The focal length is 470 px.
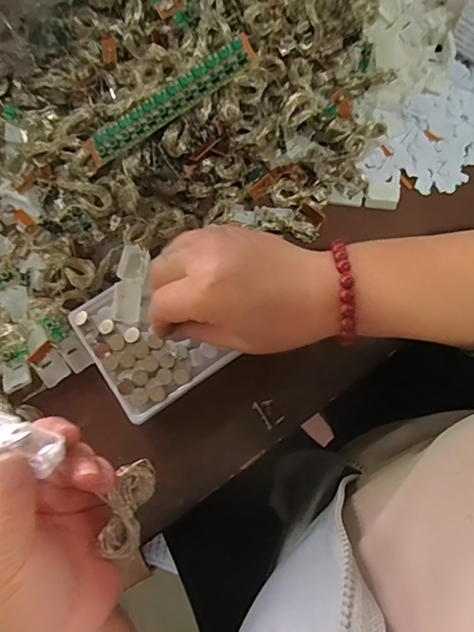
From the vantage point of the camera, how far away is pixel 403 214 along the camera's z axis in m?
0.39

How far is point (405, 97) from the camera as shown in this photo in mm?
408

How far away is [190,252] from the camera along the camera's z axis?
0.28 metres

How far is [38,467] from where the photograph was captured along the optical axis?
0.22 m

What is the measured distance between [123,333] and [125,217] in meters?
0.09

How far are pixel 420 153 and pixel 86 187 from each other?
27.8 cm

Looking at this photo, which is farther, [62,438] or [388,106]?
[388,106]

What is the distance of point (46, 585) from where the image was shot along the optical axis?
220 millimetres

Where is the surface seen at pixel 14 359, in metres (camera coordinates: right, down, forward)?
(-0.159, 0.031, 0.335)

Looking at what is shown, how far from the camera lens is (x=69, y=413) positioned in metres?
0.34

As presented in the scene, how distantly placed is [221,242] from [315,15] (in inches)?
8.72

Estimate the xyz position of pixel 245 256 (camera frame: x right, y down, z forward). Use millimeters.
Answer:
(5, -33, 264)

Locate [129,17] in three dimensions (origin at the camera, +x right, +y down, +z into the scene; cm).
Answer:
(-8.6, -23.8, 37.5)

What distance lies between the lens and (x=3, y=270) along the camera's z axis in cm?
35.4

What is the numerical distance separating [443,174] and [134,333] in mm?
285

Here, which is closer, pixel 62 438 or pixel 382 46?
pixel 62 438

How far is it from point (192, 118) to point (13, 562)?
0.29m

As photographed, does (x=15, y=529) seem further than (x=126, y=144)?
No

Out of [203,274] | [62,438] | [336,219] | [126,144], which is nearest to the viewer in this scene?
[62,438]

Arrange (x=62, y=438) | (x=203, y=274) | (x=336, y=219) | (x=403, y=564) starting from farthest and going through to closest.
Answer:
(x=336, y=219) → (x=203, y=274) → (x=62, y=438) → (x=403, y=564)

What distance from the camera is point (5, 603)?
21.5cm

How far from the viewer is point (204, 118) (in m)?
0.34

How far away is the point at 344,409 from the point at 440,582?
364 mm
